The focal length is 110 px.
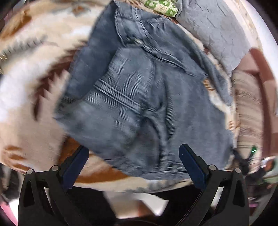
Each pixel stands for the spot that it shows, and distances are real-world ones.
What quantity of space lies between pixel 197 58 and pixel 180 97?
7.97 inches

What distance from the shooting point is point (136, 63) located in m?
0.150

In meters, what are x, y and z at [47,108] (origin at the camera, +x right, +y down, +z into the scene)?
(-0.108, -0.008, 0.101)

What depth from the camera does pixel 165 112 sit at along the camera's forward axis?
0.159 meters

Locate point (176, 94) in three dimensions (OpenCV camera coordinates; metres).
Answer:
(0.077, -0.036, 0.182)

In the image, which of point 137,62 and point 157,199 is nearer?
point 137,62

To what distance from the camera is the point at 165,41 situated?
206 mm

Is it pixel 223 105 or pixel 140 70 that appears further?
pixel 223 105

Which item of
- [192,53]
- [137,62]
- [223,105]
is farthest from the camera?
[223,105]

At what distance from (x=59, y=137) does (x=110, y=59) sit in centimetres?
13.1

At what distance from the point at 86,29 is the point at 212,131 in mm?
377

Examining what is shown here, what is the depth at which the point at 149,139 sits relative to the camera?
13.7cm

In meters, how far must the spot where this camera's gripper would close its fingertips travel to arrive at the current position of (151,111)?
0.048

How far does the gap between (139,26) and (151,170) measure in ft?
0.900

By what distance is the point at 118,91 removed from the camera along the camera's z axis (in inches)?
5.14

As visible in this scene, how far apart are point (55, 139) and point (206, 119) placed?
296 millimetres

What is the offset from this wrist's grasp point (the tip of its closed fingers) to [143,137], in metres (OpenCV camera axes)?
(0.012, -0.004, 0.005)

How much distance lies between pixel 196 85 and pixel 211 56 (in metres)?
0.423

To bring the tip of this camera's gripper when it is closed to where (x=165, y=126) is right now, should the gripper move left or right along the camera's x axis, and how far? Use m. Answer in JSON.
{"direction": "right", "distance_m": 0.048}

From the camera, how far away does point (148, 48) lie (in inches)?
6.73

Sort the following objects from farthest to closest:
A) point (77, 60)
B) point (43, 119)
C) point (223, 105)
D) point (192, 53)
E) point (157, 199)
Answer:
point (157, 199) > point (223, 105) > point (192, 53) > point (77, 60) > point (43, 119)

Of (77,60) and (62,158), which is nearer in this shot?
(62,158)

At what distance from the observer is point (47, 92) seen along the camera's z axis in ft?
0.339

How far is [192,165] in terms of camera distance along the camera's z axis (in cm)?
7.5

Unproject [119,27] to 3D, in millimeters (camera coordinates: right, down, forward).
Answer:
(-28, -171, 160)

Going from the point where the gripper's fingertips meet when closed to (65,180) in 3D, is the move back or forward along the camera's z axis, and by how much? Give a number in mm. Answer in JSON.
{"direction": "back", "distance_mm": 75}

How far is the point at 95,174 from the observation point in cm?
12.1
